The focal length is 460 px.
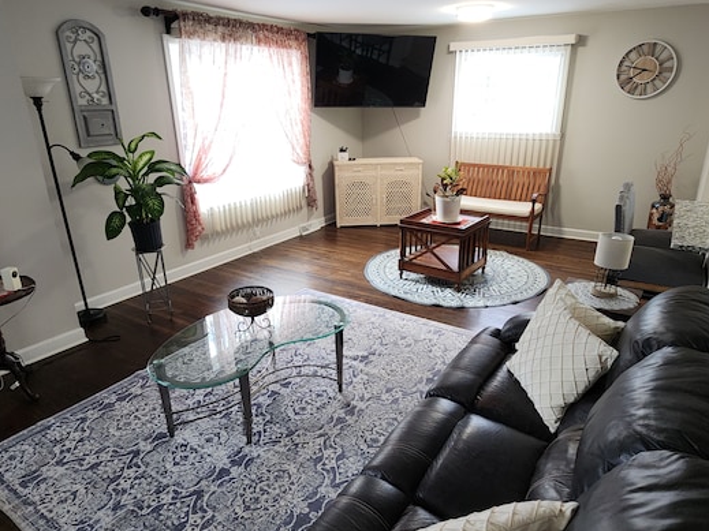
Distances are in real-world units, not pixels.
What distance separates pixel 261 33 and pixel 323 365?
354 centimetres

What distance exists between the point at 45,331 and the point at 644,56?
232 inches

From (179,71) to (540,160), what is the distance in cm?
400

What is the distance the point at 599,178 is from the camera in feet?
17.1

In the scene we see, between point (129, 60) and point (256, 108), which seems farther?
point (256, 108)

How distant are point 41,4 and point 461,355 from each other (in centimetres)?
363

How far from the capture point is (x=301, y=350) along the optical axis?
3.19 metres

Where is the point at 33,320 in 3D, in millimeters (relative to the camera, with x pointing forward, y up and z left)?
(3140, -373, 2172)

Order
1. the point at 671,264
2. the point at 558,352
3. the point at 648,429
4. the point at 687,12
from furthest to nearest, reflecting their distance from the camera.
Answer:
the point at 687,12 → the point at 671,264 → the point at 558,352 → the point at 648,429

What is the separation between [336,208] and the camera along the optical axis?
609cm

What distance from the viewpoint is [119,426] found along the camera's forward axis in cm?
247

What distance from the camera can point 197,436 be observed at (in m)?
2.39

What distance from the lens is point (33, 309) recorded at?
313 centimetres

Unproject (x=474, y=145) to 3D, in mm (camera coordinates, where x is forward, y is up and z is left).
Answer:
(5815, 1514, -1522)

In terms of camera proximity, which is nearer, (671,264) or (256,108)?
(671,264)

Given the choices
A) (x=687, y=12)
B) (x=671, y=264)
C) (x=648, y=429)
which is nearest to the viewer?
(x=648, y=429)

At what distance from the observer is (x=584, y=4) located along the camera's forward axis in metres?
4.29

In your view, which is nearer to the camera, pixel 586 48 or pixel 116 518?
pixel 116 518

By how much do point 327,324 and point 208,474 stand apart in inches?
37.8

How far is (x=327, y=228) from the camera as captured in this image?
6163mm

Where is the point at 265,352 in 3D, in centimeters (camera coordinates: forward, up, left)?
(232, -44, 45)

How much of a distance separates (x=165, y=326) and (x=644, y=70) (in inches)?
205

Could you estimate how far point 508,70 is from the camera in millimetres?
5386
